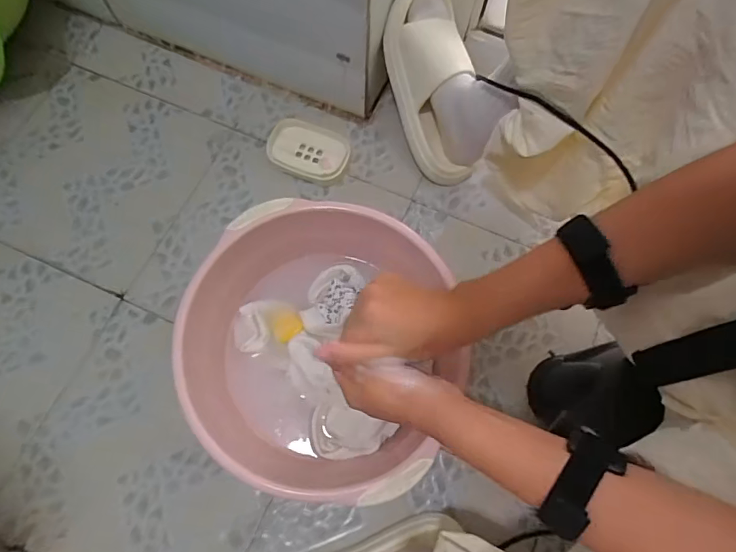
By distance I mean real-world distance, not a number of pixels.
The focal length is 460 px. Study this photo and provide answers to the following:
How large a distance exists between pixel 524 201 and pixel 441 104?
0.169m

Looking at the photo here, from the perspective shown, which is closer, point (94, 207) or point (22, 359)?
point (22, 359)

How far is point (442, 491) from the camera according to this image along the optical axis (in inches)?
21.39

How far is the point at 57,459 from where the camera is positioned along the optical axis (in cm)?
54.7

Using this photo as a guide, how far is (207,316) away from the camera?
57.5 centimetres

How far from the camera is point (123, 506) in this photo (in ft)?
1.741

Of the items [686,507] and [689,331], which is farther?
[689,331]

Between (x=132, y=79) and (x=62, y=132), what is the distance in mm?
134

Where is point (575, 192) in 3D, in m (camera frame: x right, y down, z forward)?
(0.224, -0.090, 0.492)

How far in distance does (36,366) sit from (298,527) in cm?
39.2

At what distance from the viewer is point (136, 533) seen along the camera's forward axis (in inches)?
20.62

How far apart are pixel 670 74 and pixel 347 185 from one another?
0.413 m

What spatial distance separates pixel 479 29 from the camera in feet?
2.144

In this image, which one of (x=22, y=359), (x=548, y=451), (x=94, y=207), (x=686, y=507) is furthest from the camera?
(x=94, y=207)

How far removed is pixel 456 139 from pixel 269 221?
289mm

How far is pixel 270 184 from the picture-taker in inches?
26.46

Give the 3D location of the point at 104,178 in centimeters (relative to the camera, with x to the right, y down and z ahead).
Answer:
(-38.9, -14.5, 67.5)

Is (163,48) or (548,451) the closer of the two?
(548,451)

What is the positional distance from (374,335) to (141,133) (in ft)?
1.820

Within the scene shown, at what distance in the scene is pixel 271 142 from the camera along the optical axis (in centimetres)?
67.1

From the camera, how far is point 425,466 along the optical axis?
1.446 feet

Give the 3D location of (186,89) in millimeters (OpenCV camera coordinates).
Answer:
(-286, -294, 719)

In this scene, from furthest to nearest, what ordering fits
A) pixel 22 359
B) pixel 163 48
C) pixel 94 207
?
pixel 163 48 > pixel 94 207 > pixel 22 359
